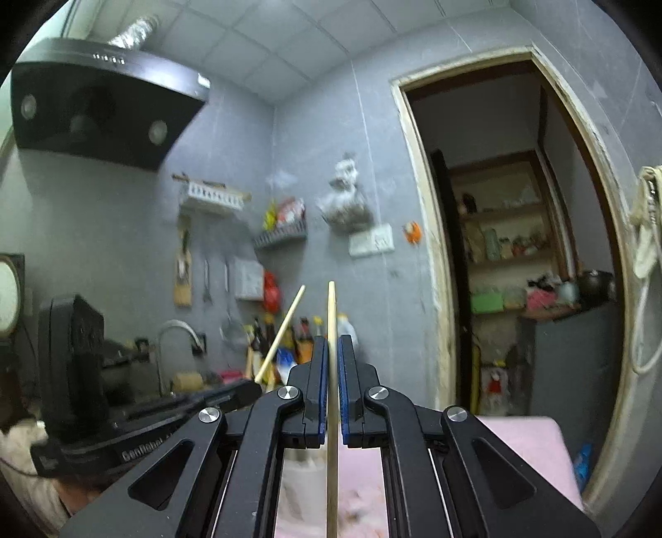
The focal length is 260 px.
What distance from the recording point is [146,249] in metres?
0.75

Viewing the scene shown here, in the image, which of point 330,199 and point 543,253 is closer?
point 330,199

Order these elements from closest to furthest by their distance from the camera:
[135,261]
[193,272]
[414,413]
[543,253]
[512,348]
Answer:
[414,413] < [135,261] < [193,272] < [512,348] < [543,253]

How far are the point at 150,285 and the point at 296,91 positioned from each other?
1.35 m

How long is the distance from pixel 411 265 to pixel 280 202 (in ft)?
2.40

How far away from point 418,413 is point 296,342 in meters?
0.97

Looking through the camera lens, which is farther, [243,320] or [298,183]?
[298,183]

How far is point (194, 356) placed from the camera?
84.2cm

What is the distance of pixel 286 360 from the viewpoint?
879 mm

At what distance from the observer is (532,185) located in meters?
1.47

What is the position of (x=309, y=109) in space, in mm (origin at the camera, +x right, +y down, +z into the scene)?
(-104, -905, 1166)

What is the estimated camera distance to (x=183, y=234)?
2.857 feet

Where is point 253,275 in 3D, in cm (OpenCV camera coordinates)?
(-31.8, -0.2, 104.2)

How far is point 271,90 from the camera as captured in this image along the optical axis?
123.6cm

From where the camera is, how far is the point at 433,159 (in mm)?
1529

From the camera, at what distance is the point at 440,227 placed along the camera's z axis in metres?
0.79

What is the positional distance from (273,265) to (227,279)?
264 mm

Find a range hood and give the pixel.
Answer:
(95, 111)
